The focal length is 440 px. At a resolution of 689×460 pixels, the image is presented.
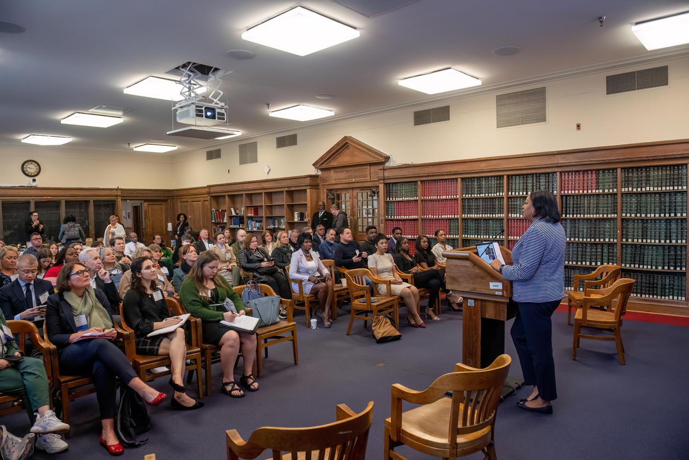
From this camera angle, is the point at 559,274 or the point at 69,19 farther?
the point at 69,19

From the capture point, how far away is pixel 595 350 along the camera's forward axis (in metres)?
4.77

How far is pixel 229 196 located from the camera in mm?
12594

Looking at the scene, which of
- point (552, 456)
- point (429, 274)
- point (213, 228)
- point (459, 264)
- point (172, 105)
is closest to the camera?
point (552, 456)

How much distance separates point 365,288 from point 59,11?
14.1 ft

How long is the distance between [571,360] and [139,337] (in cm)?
407

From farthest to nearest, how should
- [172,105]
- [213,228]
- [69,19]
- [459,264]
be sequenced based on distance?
[213,228] → [172,105] → [69,19] → [459,264]

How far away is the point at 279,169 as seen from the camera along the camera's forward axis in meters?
11.3

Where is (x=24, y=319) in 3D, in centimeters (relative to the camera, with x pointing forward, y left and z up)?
(355, 257, -72)

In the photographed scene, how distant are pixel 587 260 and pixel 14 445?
7056 millimetres

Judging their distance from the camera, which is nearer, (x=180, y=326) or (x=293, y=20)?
(x=180, y=326)

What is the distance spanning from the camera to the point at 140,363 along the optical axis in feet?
11.0

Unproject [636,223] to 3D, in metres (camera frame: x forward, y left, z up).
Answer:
(6.36, -4.20, 0.09)

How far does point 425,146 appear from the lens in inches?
335

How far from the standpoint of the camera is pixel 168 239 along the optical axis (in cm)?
1489

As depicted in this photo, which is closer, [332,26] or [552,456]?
[552,456]

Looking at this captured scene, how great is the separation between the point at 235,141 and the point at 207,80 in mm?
5763

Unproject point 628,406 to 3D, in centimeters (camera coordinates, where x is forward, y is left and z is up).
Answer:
(343, -221, -137)

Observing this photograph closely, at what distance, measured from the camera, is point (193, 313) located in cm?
387

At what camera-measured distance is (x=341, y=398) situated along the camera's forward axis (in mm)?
3660

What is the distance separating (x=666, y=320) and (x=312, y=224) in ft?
21.7

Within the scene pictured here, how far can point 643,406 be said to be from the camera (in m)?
3.43

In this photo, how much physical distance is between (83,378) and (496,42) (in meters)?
5.66
